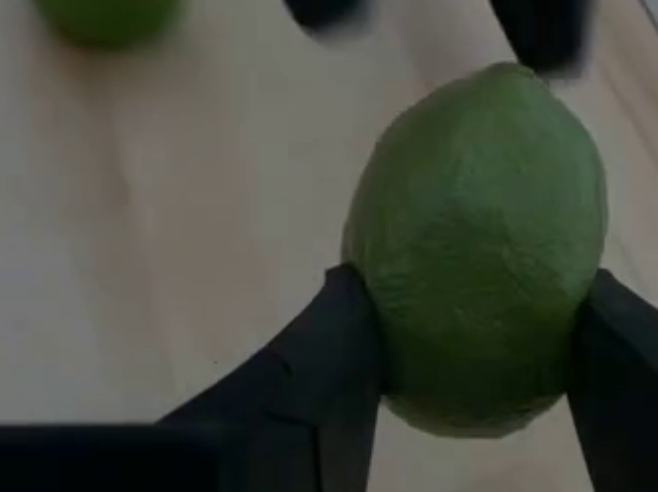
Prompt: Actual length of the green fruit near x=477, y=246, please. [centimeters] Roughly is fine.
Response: 6 centimetres

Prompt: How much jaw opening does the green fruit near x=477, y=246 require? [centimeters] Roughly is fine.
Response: 4 centimetres

